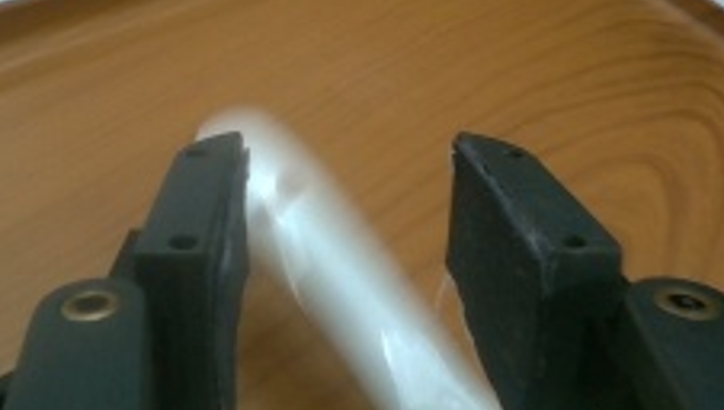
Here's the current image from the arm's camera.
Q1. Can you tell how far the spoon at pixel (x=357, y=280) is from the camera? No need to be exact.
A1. Somewhere near 161 millimetres.

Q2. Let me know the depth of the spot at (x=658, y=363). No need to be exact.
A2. Roughly 62 millimetres from the viewpoint.

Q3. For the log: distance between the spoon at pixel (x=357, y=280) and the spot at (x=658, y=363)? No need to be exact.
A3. It's about 103 millimetres.

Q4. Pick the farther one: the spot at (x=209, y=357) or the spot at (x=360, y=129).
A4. The spot at (x=360, y=129).

